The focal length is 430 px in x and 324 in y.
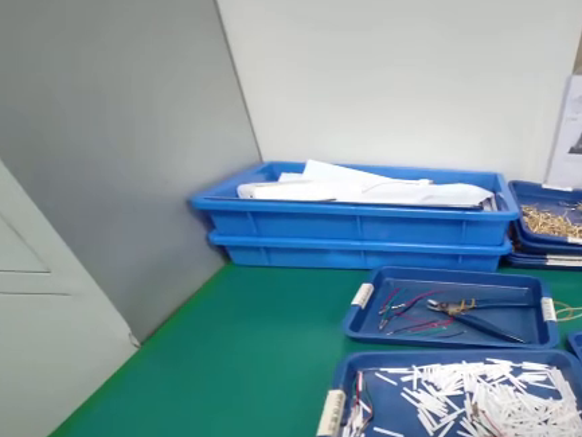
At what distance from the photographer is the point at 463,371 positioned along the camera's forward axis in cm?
33.7

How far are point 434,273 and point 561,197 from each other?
0.964ft

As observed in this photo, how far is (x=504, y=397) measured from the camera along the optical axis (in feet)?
0.957

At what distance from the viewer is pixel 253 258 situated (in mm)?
599

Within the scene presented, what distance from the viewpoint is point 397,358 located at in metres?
0.365

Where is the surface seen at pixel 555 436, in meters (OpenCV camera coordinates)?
(0.184, 0.215, 0.244)

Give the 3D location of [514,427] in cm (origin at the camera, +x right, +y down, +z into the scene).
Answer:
(15.6, 20.9, 26.0)

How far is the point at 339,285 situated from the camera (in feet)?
1.657

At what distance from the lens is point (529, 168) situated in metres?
0.639

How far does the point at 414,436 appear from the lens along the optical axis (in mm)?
282

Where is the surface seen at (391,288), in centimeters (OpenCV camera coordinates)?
(11.0, 10.7, 50.1)

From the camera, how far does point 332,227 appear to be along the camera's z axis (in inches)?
20.75

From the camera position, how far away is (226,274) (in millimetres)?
598
